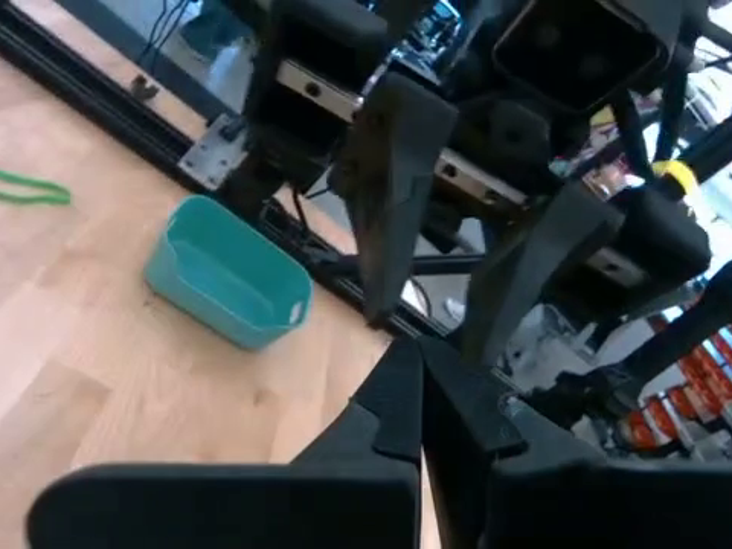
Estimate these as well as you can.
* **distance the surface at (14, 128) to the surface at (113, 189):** 0.096 m
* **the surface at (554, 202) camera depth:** 0.174 m
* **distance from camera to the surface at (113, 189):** 0.496 m
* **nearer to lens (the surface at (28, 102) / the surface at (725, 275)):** the surface at (28, 102)
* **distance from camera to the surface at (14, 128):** 0.455 m
